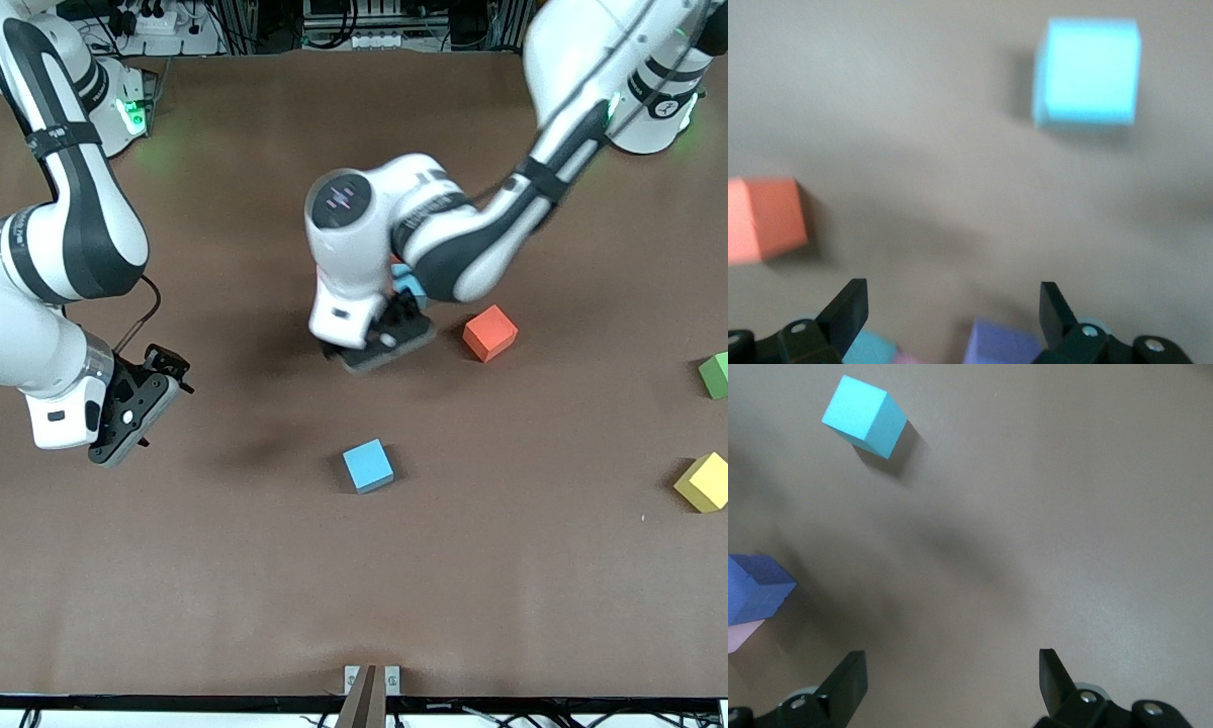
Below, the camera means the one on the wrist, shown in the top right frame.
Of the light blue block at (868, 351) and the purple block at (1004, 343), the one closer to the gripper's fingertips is the purple block.
